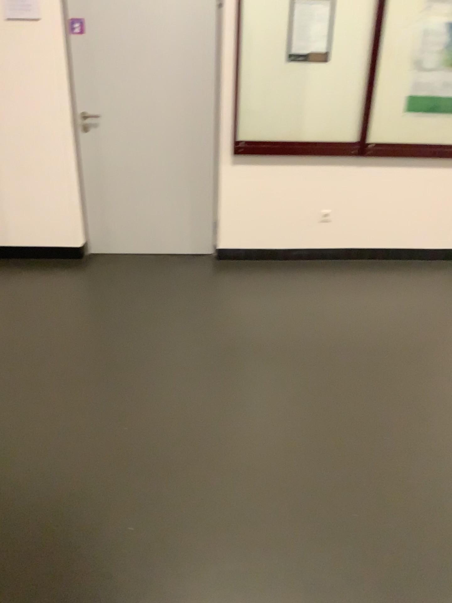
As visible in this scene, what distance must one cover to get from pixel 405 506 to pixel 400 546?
0.57 feet

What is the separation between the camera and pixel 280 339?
2.81 metres

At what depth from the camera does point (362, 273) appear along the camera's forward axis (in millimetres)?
3738

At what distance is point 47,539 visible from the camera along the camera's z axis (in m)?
1.60

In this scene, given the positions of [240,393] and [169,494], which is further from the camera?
[240,393]

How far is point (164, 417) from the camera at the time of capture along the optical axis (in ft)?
7.12

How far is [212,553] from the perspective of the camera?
1.57 meters

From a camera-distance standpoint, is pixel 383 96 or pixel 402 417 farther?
pixel 383 96

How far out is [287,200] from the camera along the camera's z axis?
148 inches

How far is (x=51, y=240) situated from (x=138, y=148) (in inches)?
37.1

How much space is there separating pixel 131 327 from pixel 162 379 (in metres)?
0.57

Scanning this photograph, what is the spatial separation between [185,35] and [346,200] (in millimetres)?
1610

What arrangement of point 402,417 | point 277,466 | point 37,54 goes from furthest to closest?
point 37,54
point 402,417
point 277,466

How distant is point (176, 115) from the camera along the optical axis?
139 inches

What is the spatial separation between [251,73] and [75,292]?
1866 mm

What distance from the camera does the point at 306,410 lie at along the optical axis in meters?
2.24

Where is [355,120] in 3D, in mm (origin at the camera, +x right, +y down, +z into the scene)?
(913, -1222, 3514)

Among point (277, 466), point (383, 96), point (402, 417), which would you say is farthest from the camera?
point (383, 96)

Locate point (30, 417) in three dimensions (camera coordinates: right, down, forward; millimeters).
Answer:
(-826, 518, 2133)

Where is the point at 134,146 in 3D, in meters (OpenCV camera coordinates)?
(-0.65, -1.07, 3.61)

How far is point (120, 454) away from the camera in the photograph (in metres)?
1.95

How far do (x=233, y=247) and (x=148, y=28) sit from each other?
1.59 metres
